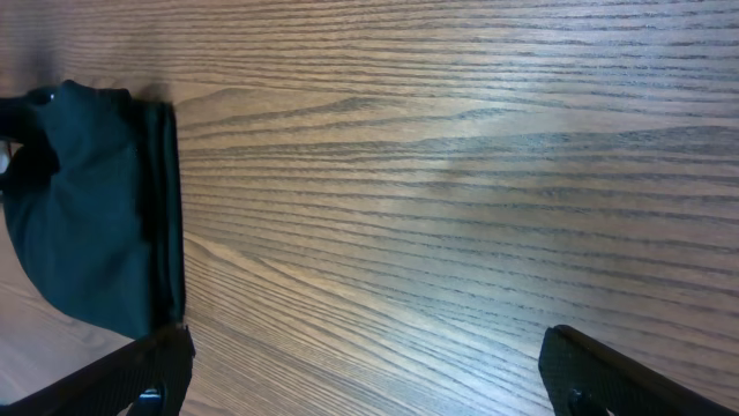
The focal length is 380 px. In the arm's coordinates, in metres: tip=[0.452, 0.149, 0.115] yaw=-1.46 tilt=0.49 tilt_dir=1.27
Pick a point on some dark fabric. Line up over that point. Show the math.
Dark fabric: at (90, 177)
Going straight down, the gripper lands at: (466, 224)
Error right in the picture ≈ -0.306 m
Error up in the picture ≈ 0.005 m
Picture right, in the arm's axes = (cos(yaw), sin(yaw)) = (cos(-1.46), sin(-1.46)) = (0.111, -0.994)
Picture up, in the arm's axes = (-sin(yaw), cos(yaw)) = (0.994, 0.111)
Move = error right × picture right + error up × picture up = -0.306 × (0.111, -0.994) + 0.005 × (0.994, 0.111) = (-0.029, 0.305) m
Target = tip + move = (0.452, 0.149) + (-0.029, 0.305) = (0.423, 0.454) m
Distance to move = √((-0.029)² + 0.305²) = 0.306 m
Lined up before the move (within 0.02 m)? 0.306 ≥ 0.02, so no
